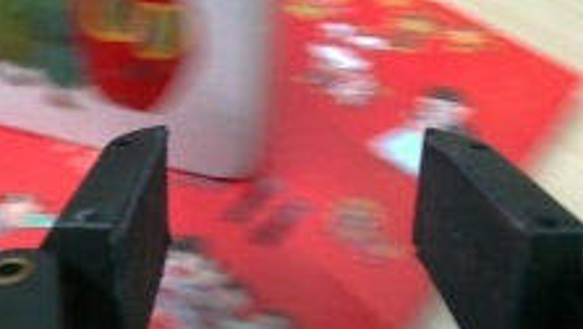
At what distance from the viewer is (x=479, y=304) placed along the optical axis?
83mm

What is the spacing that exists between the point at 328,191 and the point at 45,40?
0.245ft

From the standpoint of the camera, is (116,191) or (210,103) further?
(210,103)

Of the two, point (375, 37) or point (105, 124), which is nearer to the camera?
point (105, 124)

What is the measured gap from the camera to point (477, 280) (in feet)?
0.273

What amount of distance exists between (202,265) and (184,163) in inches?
1.00

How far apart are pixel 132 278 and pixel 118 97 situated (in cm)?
6.8

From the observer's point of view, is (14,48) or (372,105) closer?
(14,48)

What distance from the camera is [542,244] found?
0.071 metres

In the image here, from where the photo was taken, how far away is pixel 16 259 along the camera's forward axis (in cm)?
6.5

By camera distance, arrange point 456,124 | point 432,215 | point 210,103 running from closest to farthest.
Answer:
point 432,215 < point 210,103 < point 456,124

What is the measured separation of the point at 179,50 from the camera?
0.117m

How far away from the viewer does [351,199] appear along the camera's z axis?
13.7 cm

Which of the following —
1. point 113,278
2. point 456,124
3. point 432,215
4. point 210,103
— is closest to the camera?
point 113,278

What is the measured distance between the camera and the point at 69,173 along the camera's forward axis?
0.136 meters

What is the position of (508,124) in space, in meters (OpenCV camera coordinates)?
(0.056, -0.011, 0.152)

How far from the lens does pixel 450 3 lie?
0.193m

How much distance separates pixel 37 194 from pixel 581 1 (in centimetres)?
18.2

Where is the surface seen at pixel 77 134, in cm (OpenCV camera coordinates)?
(-5.4, -0.8, 13.9)

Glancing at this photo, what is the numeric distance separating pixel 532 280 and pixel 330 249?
6.2 cm

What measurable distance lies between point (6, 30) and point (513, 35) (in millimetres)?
150

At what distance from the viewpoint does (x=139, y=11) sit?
4.44 inches

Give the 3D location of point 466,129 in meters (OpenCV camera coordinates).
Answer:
(0.045, -0.009, 0.151)
